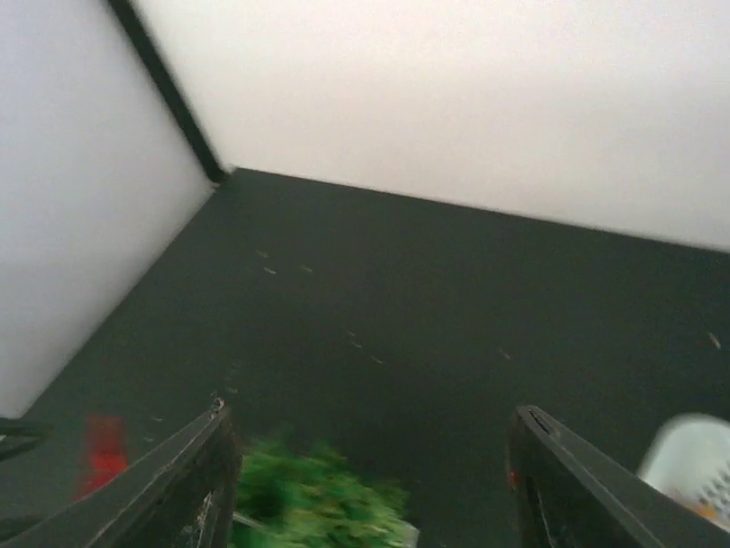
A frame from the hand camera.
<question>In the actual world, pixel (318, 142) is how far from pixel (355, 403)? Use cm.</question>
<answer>approximately 41.7 centimetres</answer>
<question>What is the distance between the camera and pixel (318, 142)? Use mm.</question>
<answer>approximately 718 millimetres</answer>
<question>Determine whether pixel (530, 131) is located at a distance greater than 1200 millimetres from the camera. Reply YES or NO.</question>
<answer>NO</answer>
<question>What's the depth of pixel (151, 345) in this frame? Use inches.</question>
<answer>approximately 25.0 inches</answer>
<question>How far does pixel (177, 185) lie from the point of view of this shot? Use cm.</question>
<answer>approximately 82.7 centimetres</answer>
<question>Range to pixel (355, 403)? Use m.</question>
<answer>approximately 0.524 metres</answer>
